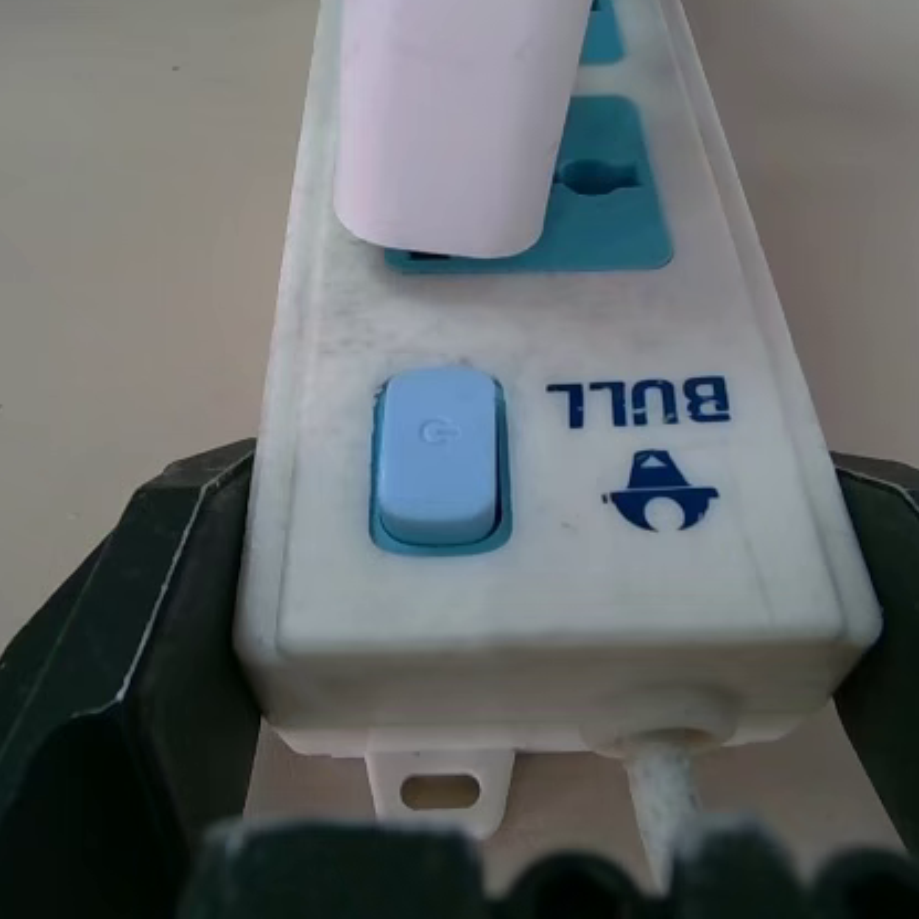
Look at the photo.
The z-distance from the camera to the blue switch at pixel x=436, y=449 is 8 centimetres.
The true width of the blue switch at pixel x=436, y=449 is 1 centimetre.
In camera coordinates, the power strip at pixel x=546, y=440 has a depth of 8 centimetres.
